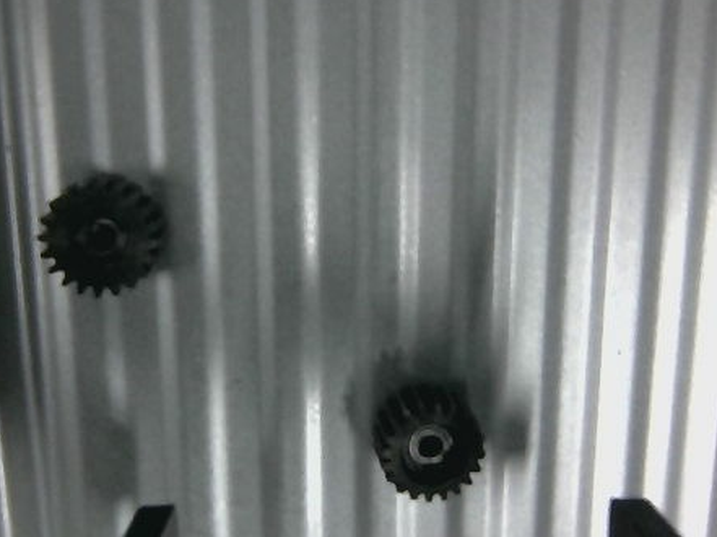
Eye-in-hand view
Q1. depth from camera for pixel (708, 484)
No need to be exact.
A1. approximately 17 cm

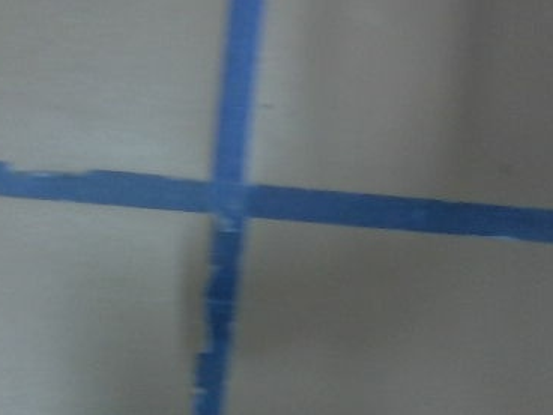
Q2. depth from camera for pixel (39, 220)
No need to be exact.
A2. approximately 20 cm

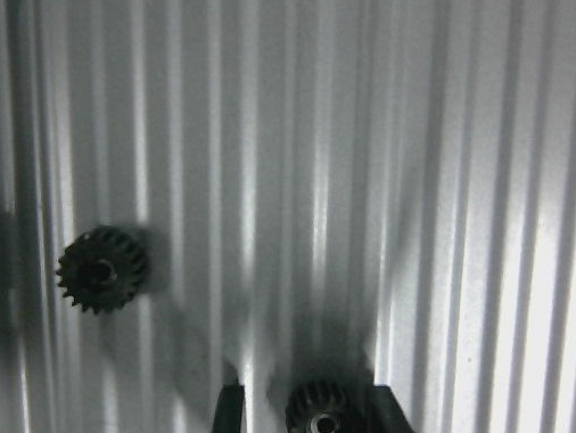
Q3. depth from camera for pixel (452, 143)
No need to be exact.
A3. approximately 15 cm

